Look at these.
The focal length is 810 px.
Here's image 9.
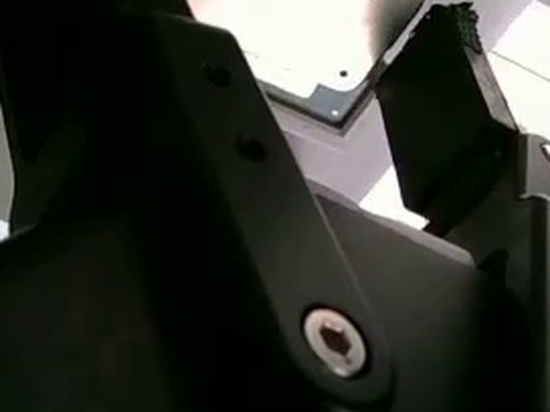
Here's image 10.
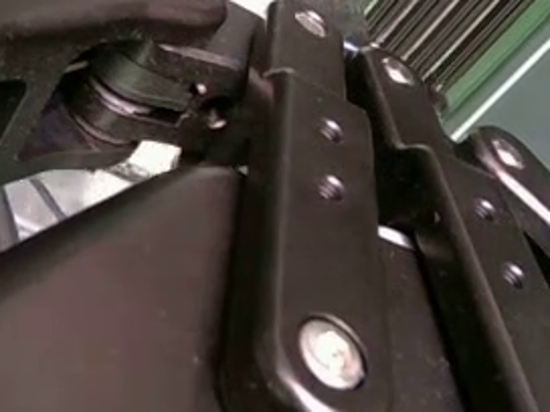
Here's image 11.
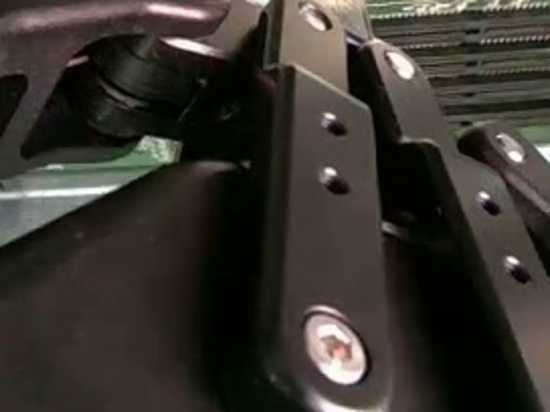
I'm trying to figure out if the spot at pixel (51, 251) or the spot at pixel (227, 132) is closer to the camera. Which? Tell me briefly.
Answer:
It's the spot at pixel (51, 251).
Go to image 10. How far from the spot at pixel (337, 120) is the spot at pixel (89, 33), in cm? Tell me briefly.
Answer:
The distance is about 3.3 centimeters.
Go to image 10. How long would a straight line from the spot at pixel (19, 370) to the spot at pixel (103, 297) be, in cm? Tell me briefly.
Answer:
Best guess: 1.1 centimeters.
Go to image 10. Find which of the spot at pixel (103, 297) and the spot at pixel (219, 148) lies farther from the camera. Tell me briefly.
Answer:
The spot at pixel (219, 148) is further.
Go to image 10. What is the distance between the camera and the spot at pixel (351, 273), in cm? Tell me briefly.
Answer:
Estimated at 8.0 centimeters.
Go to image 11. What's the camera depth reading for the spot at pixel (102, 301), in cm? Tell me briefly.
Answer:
7.0 centimeters.
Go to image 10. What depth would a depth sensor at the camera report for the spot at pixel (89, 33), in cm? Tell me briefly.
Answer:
It's 9.9 centimeters away.
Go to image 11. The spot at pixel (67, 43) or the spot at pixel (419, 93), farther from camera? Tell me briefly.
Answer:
It's the spot at pixel (419, 93).
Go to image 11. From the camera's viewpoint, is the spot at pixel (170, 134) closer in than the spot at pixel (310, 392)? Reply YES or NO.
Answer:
NO.
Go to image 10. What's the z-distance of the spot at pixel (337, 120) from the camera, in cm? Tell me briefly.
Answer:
Roughly 10.2 centimeters from the viewpoint.
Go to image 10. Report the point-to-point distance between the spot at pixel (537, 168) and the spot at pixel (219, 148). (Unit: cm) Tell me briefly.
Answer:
roughly 5.2 centimeters
